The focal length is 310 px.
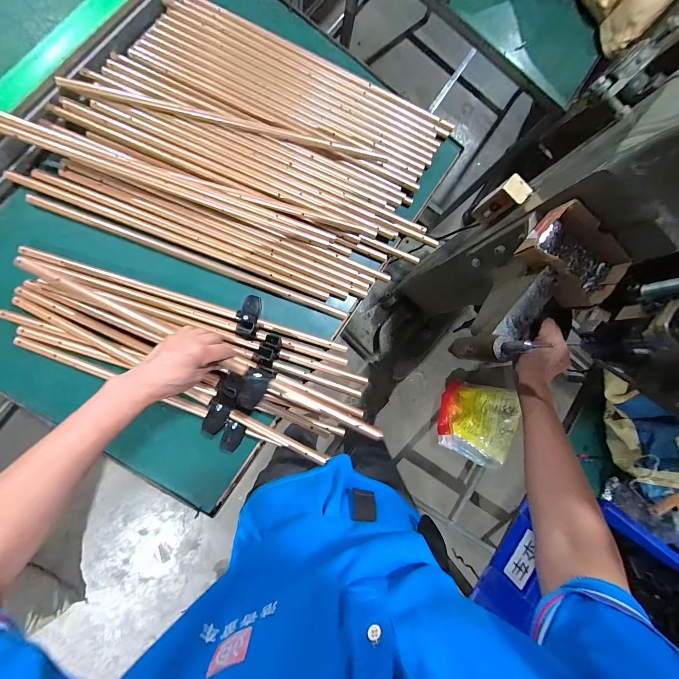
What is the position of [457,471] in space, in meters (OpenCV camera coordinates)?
(0.537, 0.601, 1.395)

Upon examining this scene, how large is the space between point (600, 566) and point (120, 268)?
2.659 ft

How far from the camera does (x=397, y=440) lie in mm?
1364

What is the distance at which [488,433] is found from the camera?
4.095 feet

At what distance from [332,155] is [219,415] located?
0.533m

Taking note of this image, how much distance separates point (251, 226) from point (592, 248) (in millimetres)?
583

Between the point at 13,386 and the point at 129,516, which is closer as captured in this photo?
the point at 13,386

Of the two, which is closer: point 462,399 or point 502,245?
point 502,245

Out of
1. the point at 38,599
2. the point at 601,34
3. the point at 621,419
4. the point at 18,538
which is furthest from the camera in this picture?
the point at 38,599

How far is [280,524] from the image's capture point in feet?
1.288

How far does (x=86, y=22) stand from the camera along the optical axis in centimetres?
52.1

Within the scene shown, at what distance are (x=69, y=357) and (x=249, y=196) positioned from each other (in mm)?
419

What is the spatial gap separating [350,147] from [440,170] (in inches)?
7.95

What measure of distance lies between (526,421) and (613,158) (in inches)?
14.78

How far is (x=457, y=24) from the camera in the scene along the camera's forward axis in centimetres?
71.3

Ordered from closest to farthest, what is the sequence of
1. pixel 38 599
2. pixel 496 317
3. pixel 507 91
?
pixel 496 317 < pixel 38 599 < pixel 507 91

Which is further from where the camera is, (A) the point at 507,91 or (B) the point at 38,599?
(A) the point at 507,91

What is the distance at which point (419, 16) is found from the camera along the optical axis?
4.597 ft

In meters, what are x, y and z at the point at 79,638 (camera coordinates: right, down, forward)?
(-0.948, 1.088, 1.115)

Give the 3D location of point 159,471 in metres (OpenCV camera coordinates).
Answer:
(-0.323, 0.236, 0.549)

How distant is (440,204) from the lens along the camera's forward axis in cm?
148.7

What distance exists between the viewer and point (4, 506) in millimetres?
258

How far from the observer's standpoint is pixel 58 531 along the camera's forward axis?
1158 mm
